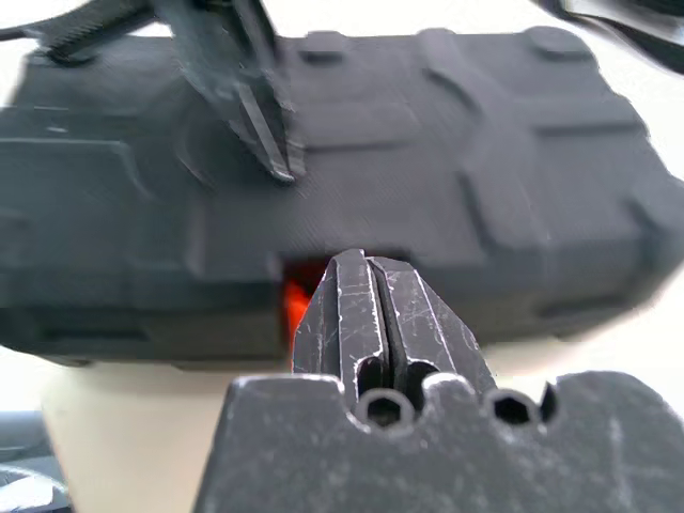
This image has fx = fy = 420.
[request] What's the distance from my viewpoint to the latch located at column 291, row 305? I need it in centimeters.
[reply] 12.8 cm
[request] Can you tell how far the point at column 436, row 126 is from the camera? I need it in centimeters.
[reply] 14.2 cm
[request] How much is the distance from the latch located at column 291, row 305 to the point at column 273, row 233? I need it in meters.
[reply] 0.022 m
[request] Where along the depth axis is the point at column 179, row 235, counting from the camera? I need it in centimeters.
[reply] 12.7 cm
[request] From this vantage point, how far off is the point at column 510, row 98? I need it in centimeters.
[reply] 15.1 cm
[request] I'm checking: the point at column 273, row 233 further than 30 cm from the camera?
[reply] No
